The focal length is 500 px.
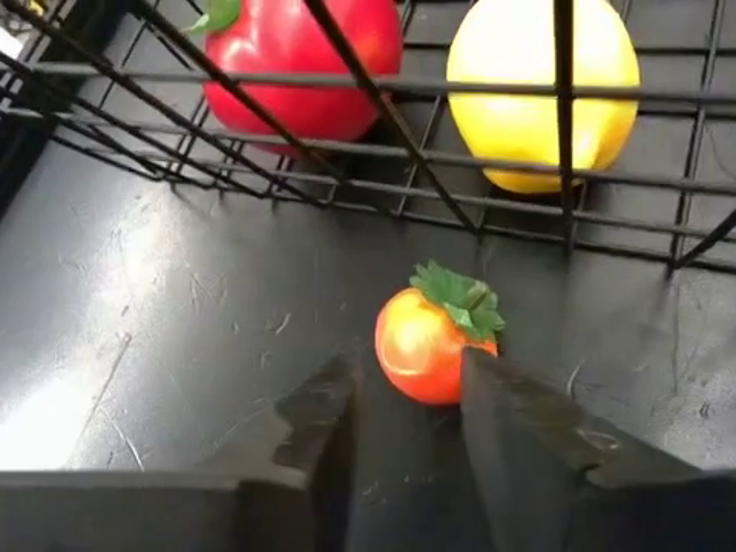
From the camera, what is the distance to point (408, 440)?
14.7 cm

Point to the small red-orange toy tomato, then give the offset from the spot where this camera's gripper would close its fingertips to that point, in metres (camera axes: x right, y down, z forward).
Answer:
[430, 341], offset (0.005, -0.004, 0.013)

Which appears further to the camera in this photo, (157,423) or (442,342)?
(157,423)

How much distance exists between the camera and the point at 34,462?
189 millimetres

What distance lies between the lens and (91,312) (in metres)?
0.207

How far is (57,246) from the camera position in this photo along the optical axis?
22.9 centimetres

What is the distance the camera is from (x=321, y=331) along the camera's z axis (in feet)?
0.555

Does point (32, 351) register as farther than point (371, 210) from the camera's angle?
Yes

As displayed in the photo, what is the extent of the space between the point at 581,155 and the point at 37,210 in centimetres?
24.8

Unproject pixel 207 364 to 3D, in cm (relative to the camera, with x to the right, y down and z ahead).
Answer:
(-5.8, 3.2, 18.0)

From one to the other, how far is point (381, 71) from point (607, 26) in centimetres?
6.4

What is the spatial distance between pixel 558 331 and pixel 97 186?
21.4 cm

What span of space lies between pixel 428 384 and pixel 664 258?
0.260 ft

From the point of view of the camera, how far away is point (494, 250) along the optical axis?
0.160m

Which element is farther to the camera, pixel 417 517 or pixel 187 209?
pixel 187 209

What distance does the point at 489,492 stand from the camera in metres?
0.087

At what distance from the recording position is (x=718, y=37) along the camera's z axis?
0.526 ft

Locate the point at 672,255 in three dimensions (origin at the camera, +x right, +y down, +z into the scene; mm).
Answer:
(86, -6, 140)
